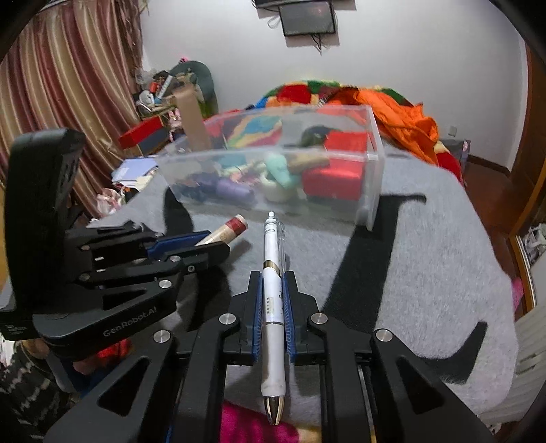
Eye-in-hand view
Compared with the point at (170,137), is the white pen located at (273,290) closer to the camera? yes
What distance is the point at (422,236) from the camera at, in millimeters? I'd say 160 millimeters.
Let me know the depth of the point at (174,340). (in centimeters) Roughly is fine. 6 centimeters, roughly.
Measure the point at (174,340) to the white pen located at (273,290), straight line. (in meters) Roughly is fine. About 0.06 meters apart.
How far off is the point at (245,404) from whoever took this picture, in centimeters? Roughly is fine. About 9 centimeters.
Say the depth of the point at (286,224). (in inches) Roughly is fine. Close to 8 inches.
